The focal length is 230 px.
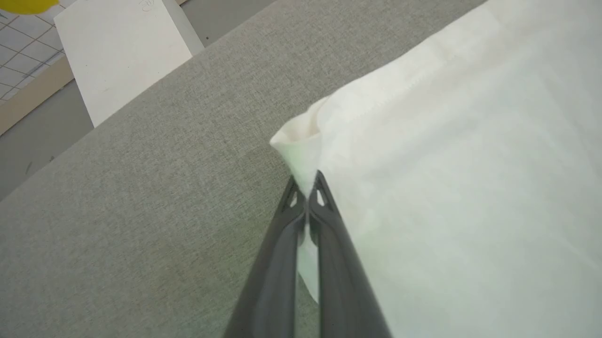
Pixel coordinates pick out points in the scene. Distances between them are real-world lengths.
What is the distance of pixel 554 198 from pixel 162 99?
0.791 feet

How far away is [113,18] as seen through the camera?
419 mm

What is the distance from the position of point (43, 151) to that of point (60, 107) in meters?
0.125

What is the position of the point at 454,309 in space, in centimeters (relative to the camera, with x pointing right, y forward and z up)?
(8.1, 11.5, -7.8)

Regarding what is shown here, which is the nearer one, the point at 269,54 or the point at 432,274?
the point at 432,274

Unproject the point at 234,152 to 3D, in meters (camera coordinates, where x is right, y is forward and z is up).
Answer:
(-0.038, 0.138, 0.005)

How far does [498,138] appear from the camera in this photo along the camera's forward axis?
126mm

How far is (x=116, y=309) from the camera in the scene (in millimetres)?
136

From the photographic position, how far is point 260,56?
148mm

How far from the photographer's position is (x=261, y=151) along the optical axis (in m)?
0.136

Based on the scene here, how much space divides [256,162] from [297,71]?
61 mm

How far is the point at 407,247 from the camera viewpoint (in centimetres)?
12.3

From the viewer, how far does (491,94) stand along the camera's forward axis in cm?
12.8

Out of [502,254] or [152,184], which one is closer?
[502,254]

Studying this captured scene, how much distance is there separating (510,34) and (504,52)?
0.015m

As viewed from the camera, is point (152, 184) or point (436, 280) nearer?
point (436, 280)

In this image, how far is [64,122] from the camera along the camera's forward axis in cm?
57.2
